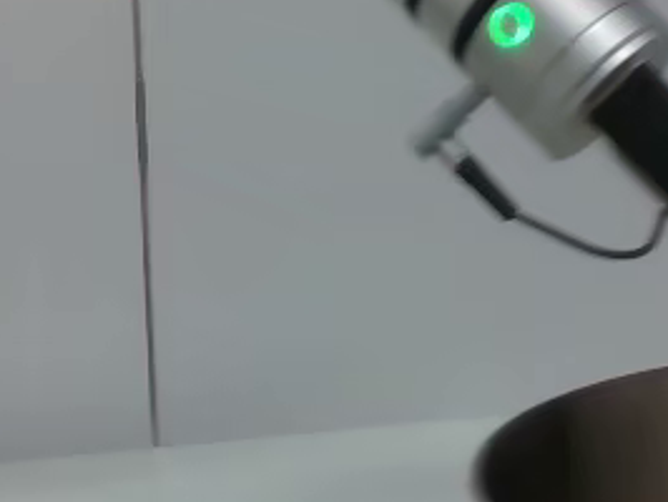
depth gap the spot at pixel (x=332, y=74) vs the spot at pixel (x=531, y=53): 15 inches
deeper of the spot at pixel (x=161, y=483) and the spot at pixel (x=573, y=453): The spot at pixel (x=161, y=483)
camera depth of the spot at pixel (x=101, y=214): 33 inches
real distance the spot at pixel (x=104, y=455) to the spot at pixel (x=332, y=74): 10 inches
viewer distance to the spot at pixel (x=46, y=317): 33 inches
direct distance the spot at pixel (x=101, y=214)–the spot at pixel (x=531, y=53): 16 inches
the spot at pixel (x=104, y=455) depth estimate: 34 inches
